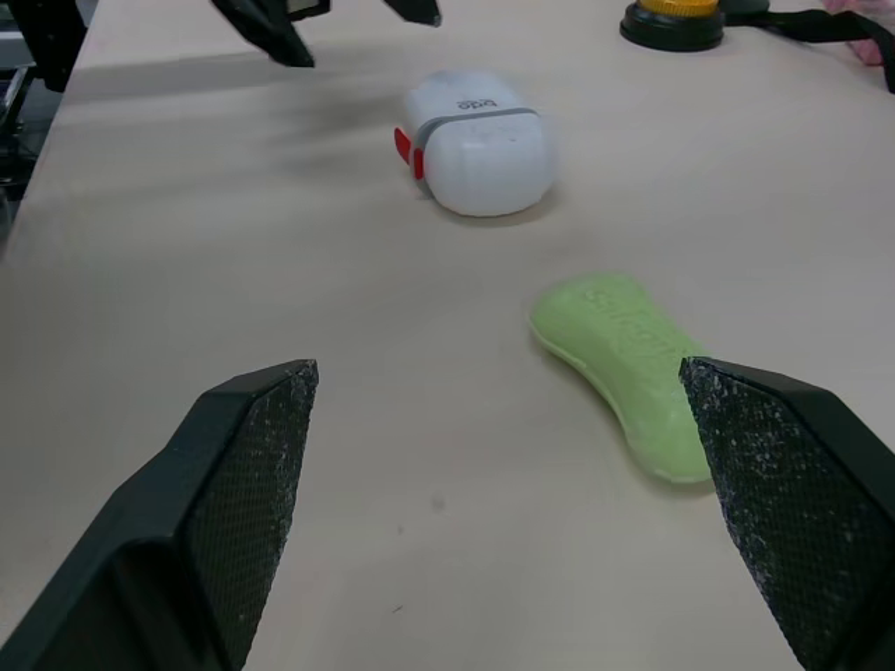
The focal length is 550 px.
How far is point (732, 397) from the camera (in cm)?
8.6
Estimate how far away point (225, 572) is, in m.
0.07
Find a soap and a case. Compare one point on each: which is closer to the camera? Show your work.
Soap: at (627, 375), depth ≈ 17.1 cm
Case: at (480, 143), depth ≈ 23.8 cm
Comparison: 17.1 < 23.8
Closer: soap
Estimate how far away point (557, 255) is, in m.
0.25
